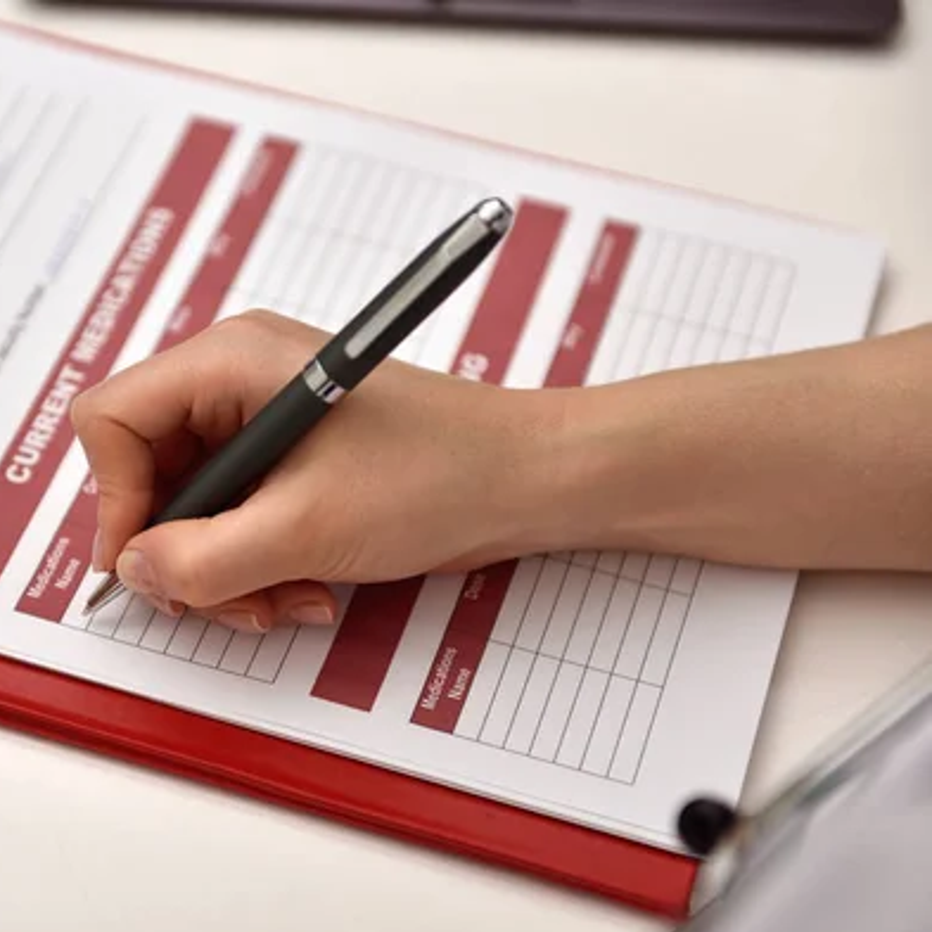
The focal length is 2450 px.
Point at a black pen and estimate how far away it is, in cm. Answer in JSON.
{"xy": [335, 373], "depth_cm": 58.5}
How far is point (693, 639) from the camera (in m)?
0.619
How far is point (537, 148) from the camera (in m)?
0.719
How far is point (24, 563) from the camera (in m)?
0.637
